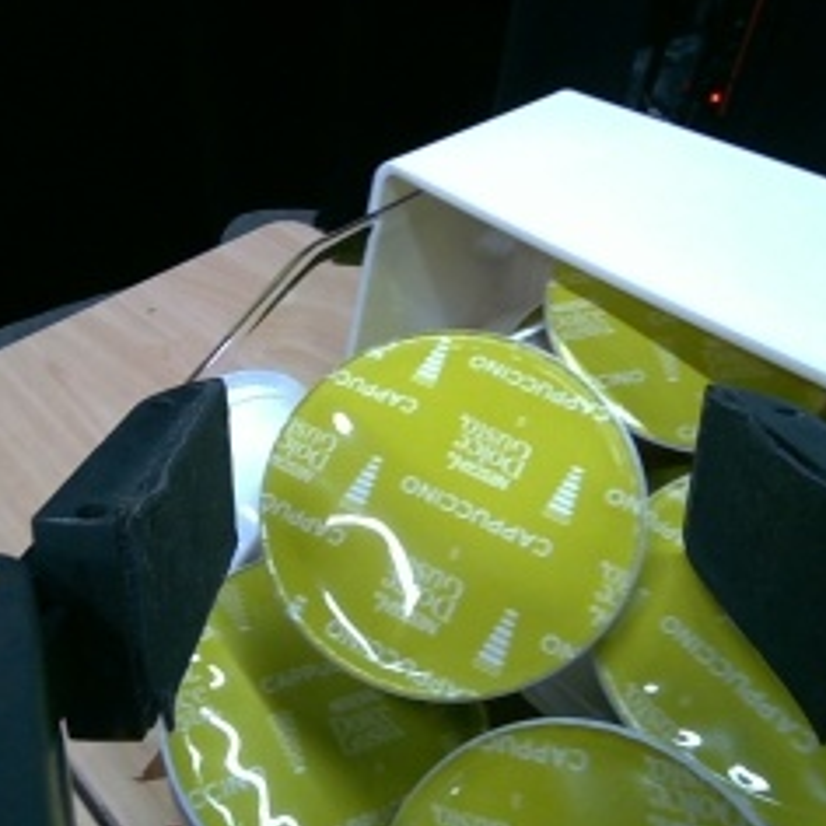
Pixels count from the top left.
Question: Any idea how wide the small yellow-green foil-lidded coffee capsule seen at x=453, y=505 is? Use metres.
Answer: Probably around 0.052 m.

